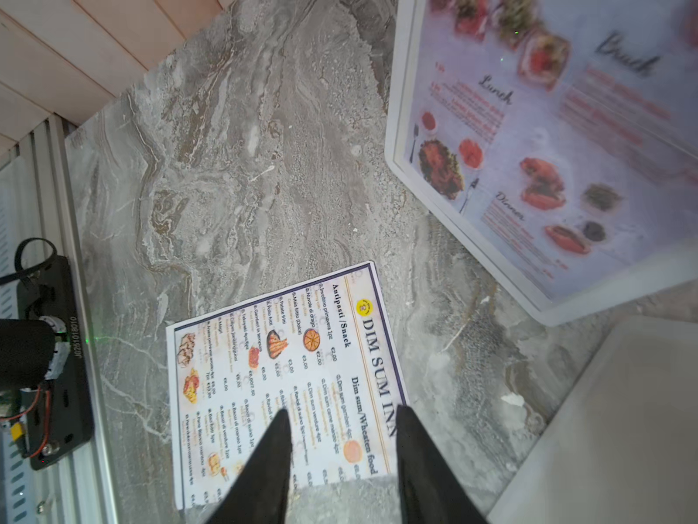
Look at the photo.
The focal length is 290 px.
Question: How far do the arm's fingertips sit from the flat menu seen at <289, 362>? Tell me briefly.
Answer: Looks like 6.1 inches.

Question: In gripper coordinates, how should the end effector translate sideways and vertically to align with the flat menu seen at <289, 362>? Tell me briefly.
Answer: Move 1.9 inches left and 3.5 inches down.

